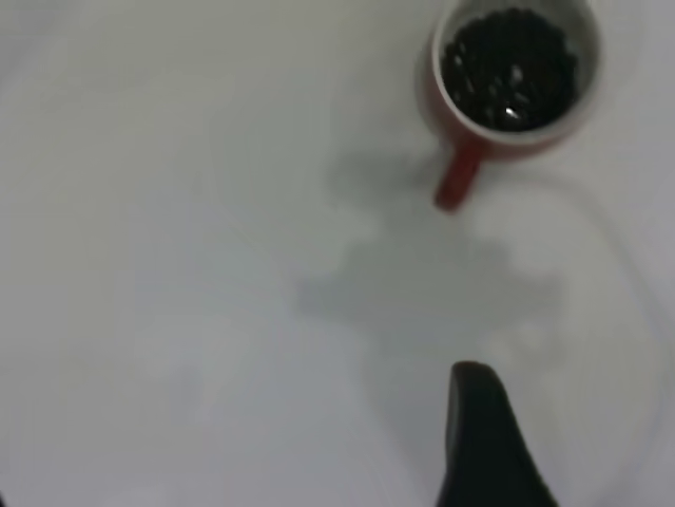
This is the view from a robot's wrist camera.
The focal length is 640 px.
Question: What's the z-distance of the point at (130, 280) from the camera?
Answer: 448 mm

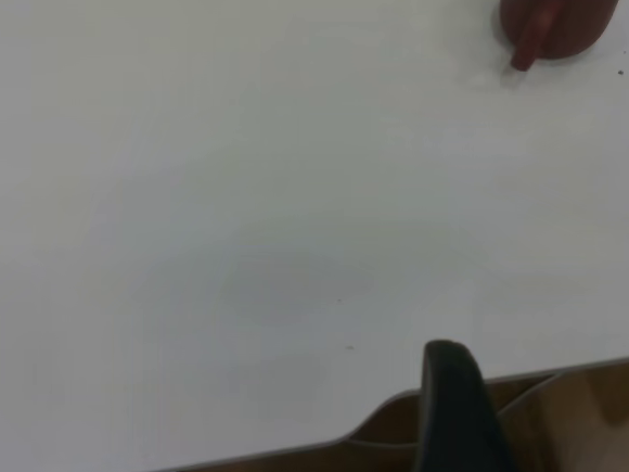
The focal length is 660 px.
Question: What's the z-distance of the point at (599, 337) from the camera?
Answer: 469 mm

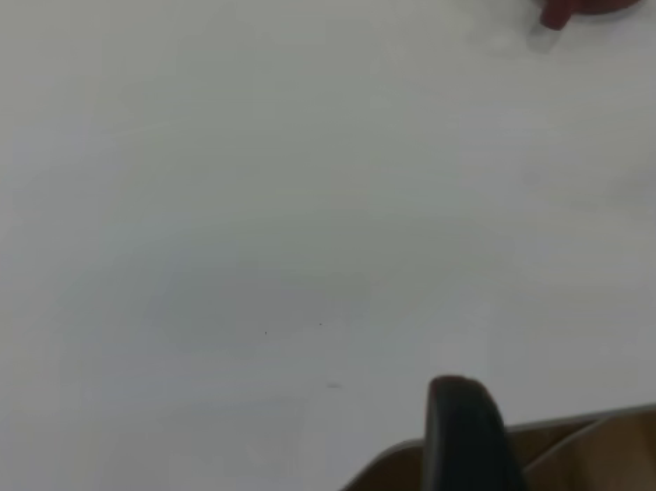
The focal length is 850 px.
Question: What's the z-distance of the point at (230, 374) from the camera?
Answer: 471 mm

